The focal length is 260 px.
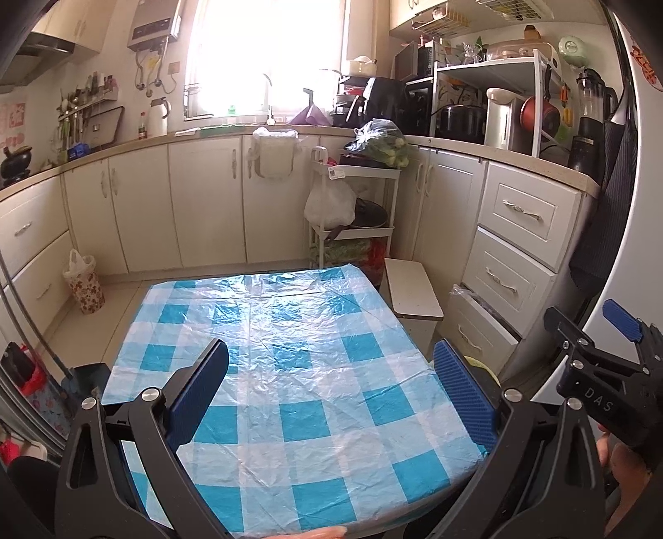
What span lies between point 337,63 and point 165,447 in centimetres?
199.8

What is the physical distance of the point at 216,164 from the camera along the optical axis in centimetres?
103.3

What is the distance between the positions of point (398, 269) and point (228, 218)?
83.3 cm

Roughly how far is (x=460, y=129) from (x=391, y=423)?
47.20 inches

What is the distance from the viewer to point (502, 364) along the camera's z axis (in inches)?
23.72

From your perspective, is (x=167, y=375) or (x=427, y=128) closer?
(x=167, y=375)

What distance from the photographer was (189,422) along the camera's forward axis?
0.067 m

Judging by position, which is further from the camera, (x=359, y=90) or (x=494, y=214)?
(x=359, y=90)

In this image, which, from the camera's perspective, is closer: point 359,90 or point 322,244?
point 322,244

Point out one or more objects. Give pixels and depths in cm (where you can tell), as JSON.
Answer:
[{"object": "table", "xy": [298, 373], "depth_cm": 33.9}, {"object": "floral bag", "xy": [83, 282]}]

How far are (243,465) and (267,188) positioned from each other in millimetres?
1134

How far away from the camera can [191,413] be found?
70 millimetres

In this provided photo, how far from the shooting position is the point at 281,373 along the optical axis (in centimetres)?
33.6

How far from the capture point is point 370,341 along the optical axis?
40.3 centimetres

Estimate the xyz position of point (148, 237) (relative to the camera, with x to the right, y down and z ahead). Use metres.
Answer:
(-0.950, -0.166, 1.091)

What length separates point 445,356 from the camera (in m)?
0.101

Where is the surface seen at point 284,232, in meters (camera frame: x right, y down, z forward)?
(-0.230, -0.186, 1.277)

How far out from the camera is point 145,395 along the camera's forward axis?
0.061m
